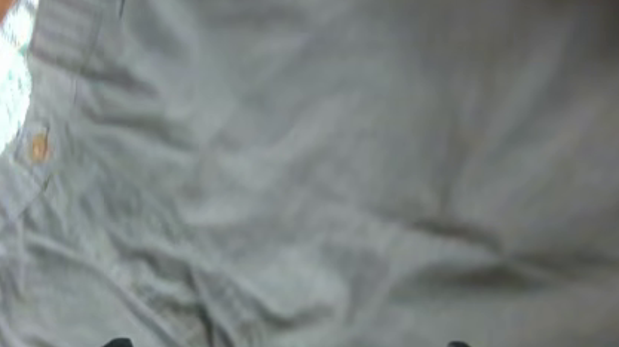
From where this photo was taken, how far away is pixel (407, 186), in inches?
8.4 inches
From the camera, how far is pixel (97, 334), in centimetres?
28.2 centimetres
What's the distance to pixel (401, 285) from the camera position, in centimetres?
22.0 centimetres
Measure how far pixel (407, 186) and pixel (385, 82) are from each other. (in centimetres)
4.6 centimetres
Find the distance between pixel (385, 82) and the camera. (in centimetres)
21.2 centimetres
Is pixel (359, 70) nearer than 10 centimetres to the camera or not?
no
